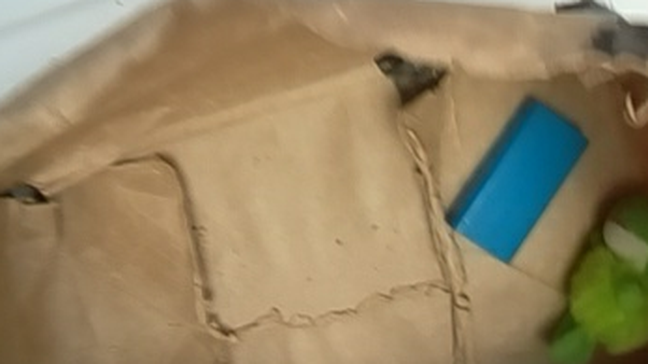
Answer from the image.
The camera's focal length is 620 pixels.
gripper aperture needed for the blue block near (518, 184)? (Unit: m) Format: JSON {"value_m": 0.034}
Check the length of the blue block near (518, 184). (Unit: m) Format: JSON {"value_m": 0.065}
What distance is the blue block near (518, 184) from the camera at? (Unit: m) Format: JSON {"value_m": 0.258}
